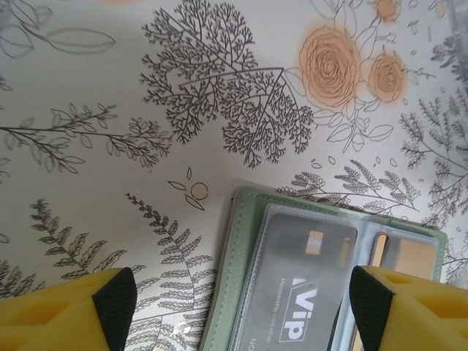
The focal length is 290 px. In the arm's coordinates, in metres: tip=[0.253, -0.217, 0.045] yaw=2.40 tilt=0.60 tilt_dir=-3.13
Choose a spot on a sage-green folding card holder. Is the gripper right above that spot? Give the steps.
Sage-green folding card holder: at (251, 201)
Going straight down, the gripper lands at: (208, 253)
Gap right in the image ≈ 0.019 m
Gap up in the image ≈ 0.021 m
Image right, in the arm's axes = (cos(yaw), sin(yaw)) = (cos(2.40), sin(2.40)) = (-0.737, 0.675)
Image up, in the arm's axes = (-sin(yaw), cos(yaw)) = (-0.675, -0.737)
Move = gap right × image right + gap up × image up = 0.019 × (-0.737, 0.675) + 0.021 × (-0.675, -0.737) = (-0.028, -0.003) m
New position = tip + move = (0.253, -0.217) + (-0.028, -0.003) = (0.225, -0.220) m
Distance to move = √((-0.028)² + (-0.003)²) = 0.028 m
Lined up (within 0.02 m)? 0.028 ≥ 0.02, so no
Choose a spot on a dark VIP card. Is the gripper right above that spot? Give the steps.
Dark VIP card: at (300, 283)
Going straight down, the gripper lands at: (208, 253)
Gap right in the image ≈ 0.041 m
Gap up in the image ≈ -0.018 m
Image right, in the arm's axes = (cos(yaw), sin(yaw)) = (cos(2.40), sin(2.40)) = (-0.737, 0.675)
Image up, in the arm's axes = (-sin(yaw), cos(yaw)) = (-0.675, -0.737)
Move = gap right × image right + gap up × image up = 0.041 × (-0.737, 0.675) + (-0.018) × (-0.675, -0.737) = (-0.018, 0.041) m
New position = tip + move = (0.253, -0.217) + (-0.018, 0.041) = (0.235, -0.176) m
Distance to move = √((-0.018)² + 0.041²) = 0.045 m
Lined up (within 0.02 m)? 0.045 ≥ 0.02, so no
